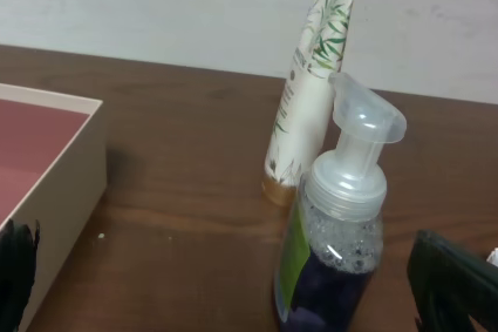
**Question:** Should someone who says the white leaf-printed tube appears left of the gripper in the wrist camera view be corrected?
[A] yes [B] no
**Answer:** A

**Question:** If the white leaf-printed tube were removed, would the number of items to the right of the gripper, from the camera's view, go down?
[A] yes [B] no
**Answer:** A

